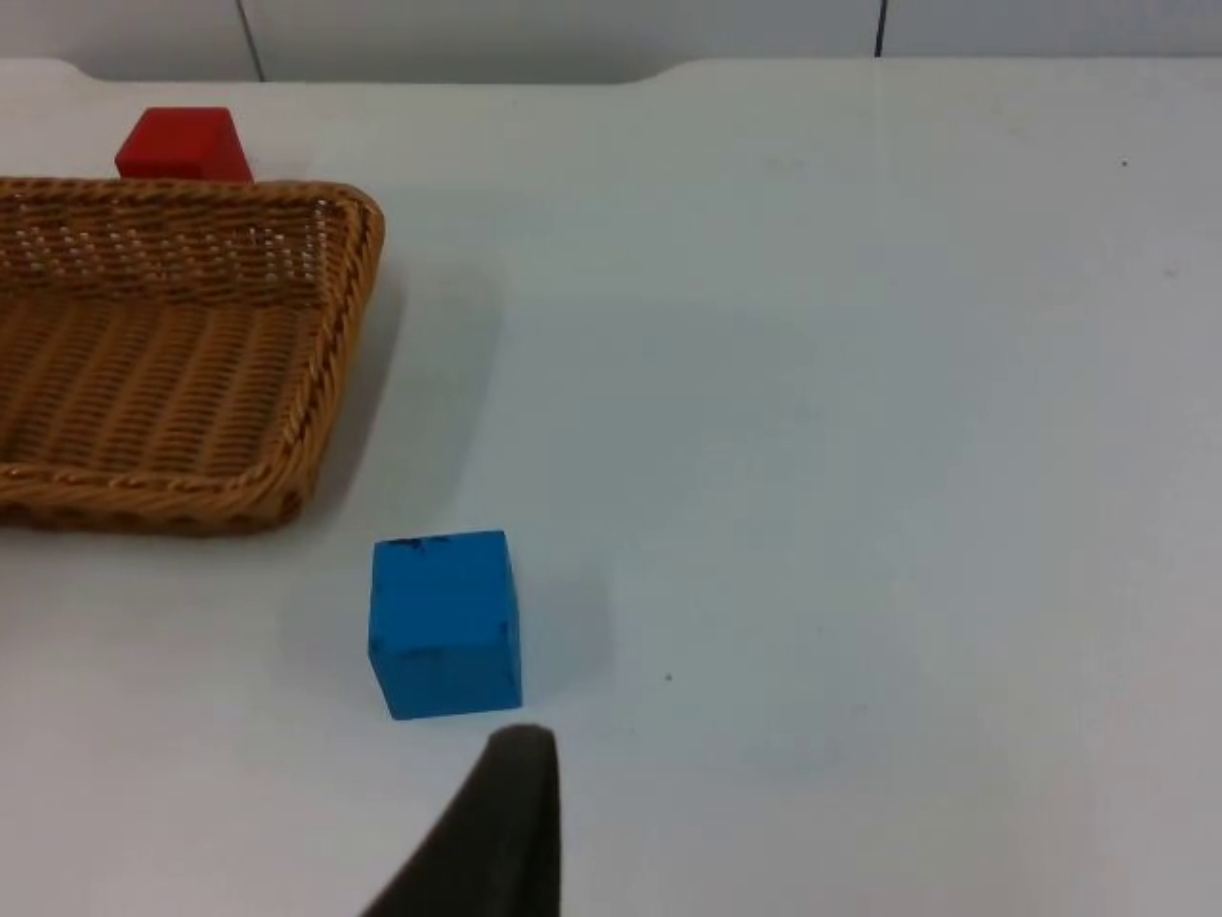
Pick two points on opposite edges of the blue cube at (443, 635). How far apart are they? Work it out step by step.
Real size ≈ 6.5 cm
Edges: (435, 537), (451, 714)
Size in the image = √((451 − 435)² + (714 − 537)²) = 178 px
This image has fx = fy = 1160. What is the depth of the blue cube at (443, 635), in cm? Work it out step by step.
Depth = focal length × real size / size in the image = 1160 × 6.5 / 178 = 42.4 cm
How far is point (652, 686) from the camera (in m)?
0.438
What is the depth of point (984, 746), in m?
0.415
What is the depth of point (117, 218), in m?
0.565
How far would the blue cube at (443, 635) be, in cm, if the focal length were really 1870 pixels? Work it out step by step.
Depth = focal length × real size / size in the image = 1870 × 6.5 / 178 = 68.3 cm
